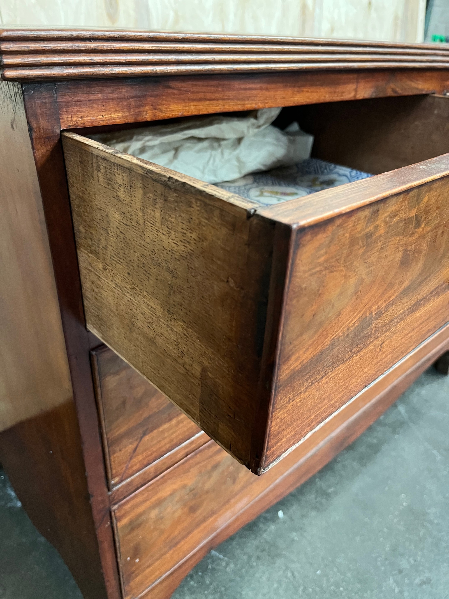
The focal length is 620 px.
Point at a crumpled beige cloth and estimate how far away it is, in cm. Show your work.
Position in the image: (215, 145)
Endpoints: (93, 138), (310, 145)
Size in pixels = sqrt((310 - 93)**2 + (145 - 138)**2) = 217 px
Actual size ~ 32.0 cm
Depth = focal length * actual size / size in pixels = 620 * 32.0 / 217 = 91.4 cm
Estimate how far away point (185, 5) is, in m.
0.897
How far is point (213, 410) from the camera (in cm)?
58.2
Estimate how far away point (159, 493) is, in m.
0.890
